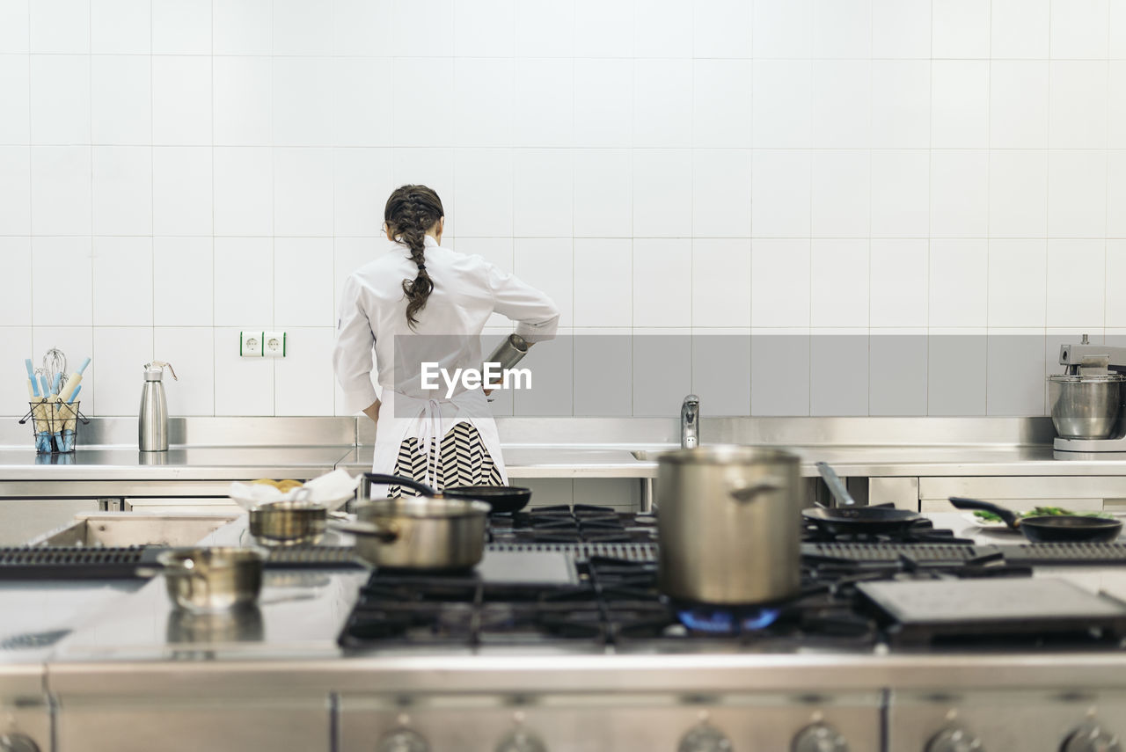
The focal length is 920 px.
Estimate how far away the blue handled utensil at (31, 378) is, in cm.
310.7
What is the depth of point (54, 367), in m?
3.27
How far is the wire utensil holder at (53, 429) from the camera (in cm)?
308.0
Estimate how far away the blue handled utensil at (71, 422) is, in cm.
309.0
